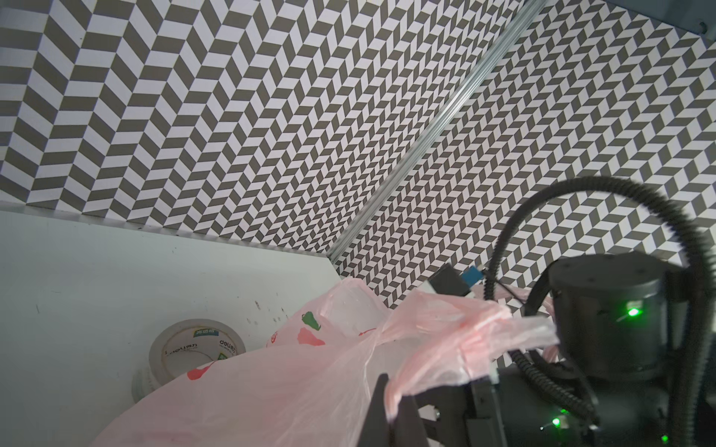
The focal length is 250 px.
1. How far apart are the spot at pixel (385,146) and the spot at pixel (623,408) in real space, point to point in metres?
0.633 metres
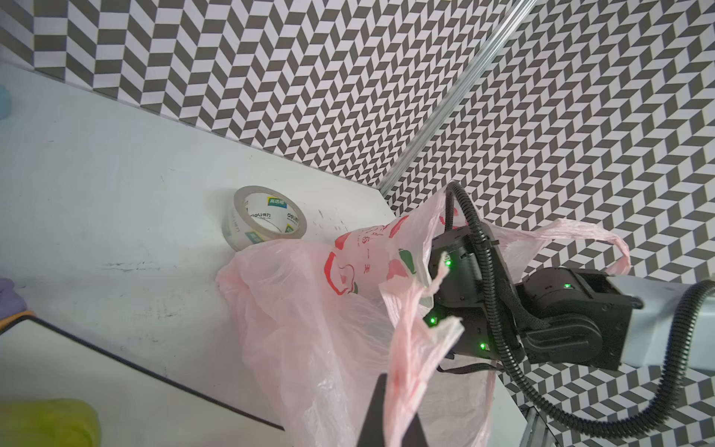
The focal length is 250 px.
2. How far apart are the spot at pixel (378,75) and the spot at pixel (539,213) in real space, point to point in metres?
0.490 metres
